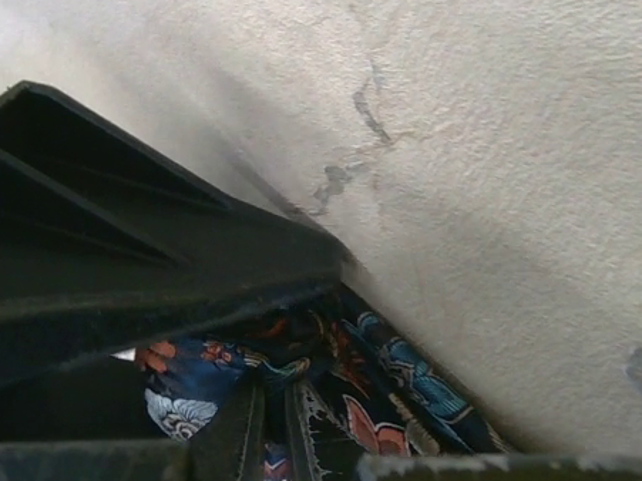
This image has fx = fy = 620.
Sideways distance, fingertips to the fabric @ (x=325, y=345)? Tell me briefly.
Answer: The off-center distance of the fabric @ (x=325, y=345) from the gripper centerline is 0.011 meters right.
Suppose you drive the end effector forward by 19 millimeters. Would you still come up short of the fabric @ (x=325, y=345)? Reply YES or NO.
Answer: NO
